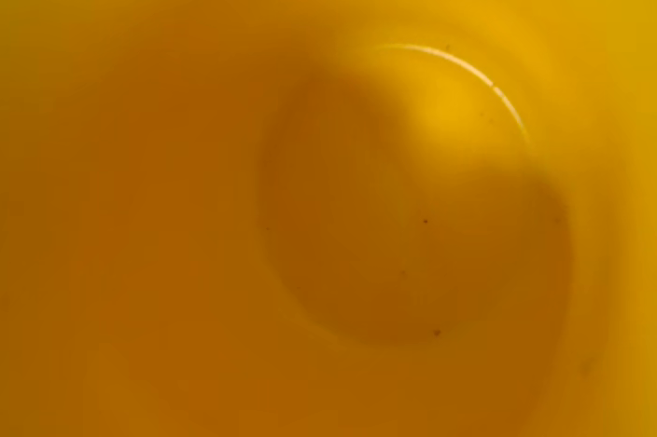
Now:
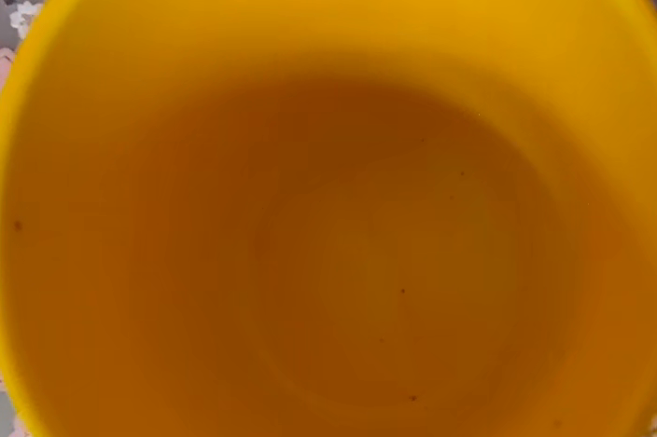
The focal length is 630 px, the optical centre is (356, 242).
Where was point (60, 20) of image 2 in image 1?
moved
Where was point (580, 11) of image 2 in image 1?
moved
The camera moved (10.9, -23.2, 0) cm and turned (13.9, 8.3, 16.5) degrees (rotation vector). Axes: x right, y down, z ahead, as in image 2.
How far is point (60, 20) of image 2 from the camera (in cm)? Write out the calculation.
In image 1: it moved, so can't triangulate
Depth: about 7.3 cm
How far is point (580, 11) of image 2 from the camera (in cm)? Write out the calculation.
In image 1: it moved, so can't triangulate
Depth: about 7.3 cm
